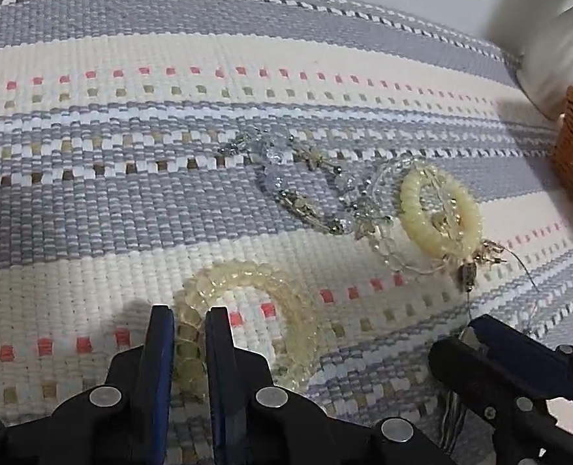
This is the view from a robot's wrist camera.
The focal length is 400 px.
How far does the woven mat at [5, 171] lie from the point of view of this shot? Looks like 127 millimeters.
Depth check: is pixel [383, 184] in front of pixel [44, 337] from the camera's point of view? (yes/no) no
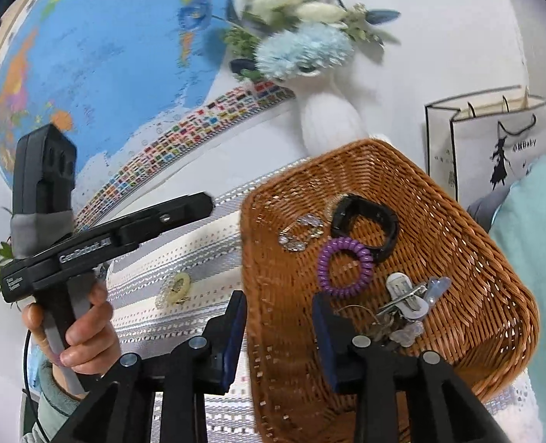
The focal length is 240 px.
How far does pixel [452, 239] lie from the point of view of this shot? Looks like 146 millimeters.
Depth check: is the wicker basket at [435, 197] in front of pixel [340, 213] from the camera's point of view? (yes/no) yes
